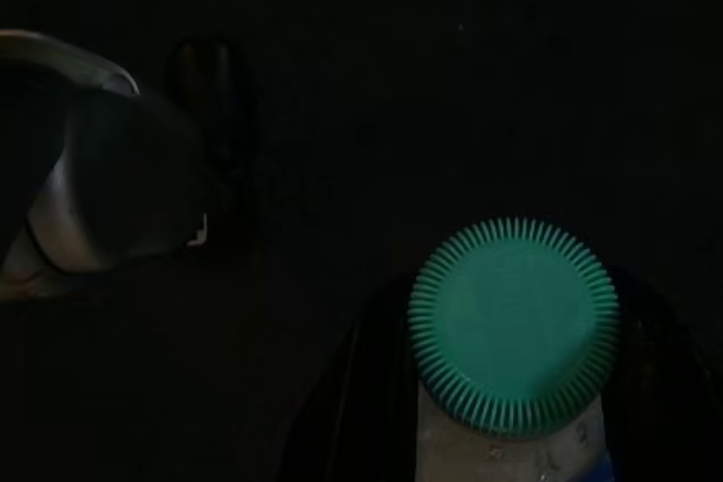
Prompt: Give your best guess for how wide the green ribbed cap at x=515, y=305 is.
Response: 2.7 cm.

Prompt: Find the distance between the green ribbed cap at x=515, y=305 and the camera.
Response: 8.4 cm.

